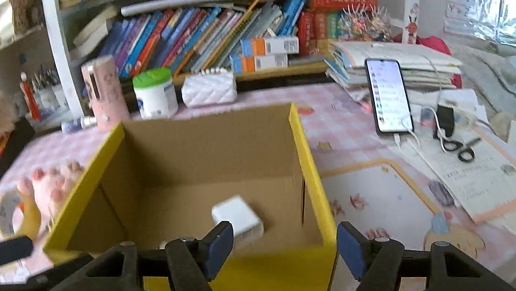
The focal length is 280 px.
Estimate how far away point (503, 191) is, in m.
0.334
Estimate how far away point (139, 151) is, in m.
0.351
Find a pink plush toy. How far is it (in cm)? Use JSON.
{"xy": [51, 186], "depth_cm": 30.0}
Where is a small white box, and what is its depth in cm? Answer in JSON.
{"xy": [249, 228], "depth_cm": 30.2}
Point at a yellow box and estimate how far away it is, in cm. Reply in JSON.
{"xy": [151, 186], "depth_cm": 39.2}
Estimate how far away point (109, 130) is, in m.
0.549
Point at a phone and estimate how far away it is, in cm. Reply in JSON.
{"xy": [391, 107], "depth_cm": 47.6}
